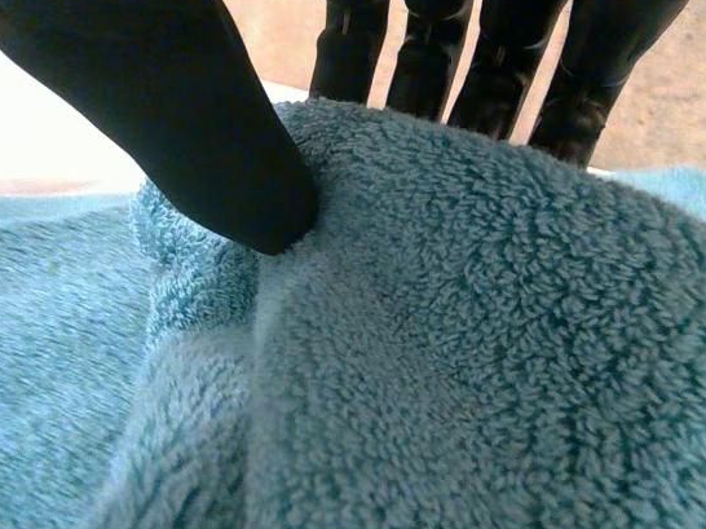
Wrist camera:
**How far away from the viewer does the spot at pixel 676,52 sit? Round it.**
46cm.

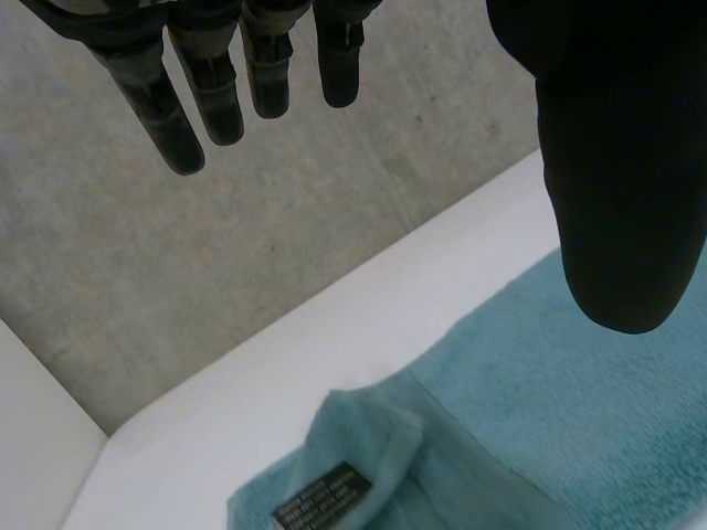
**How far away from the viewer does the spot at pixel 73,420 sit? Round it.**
59cm.

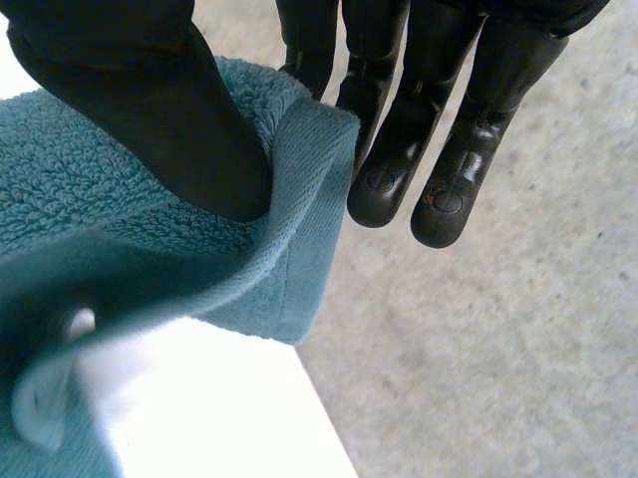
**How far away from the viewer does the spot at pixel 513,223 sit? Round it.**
52cm.

